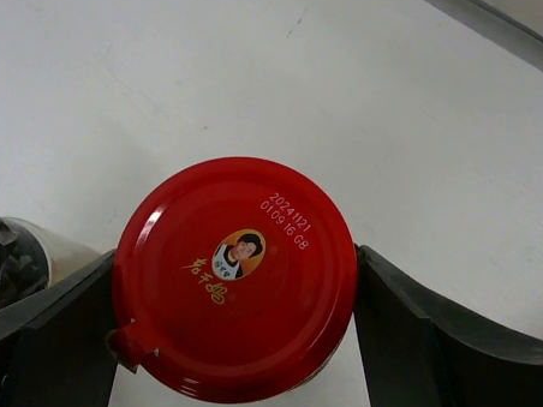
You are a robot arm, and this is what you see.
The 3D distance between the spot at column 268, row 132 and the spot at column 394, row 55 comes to 0.092 m.
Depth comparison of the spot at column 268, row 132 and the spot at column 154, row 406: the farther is the spot at column 268, row 132.
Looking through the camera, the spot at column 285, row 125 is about 0.286 m away.
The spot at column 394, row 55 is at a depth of 0.292 m.
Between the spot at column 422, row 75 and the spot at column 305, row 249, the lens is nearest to the spot at column 305, row 249.
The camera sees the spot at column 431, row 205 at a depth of 0.259 m.
